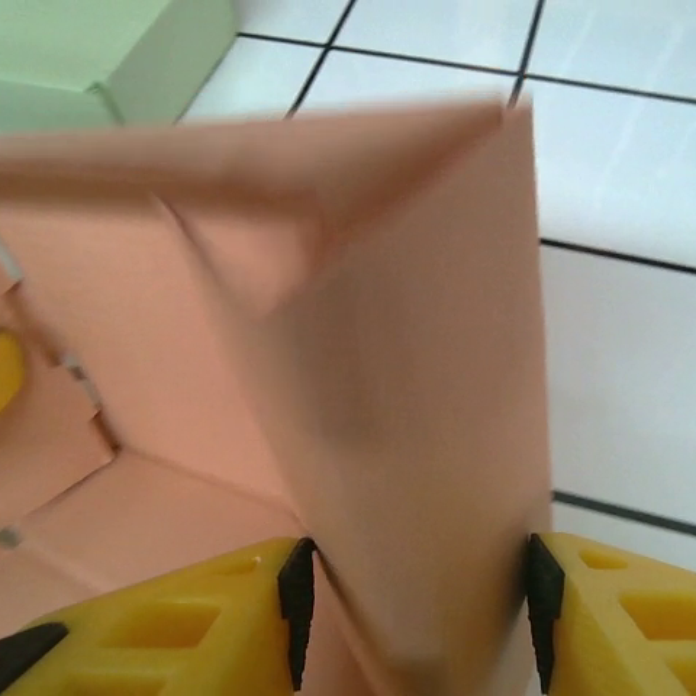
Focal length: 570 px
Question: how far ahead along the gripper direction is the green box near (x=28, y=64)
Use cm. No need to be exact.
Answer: 19 cm.

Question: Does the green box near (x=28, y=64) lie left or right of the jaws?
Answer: Left.

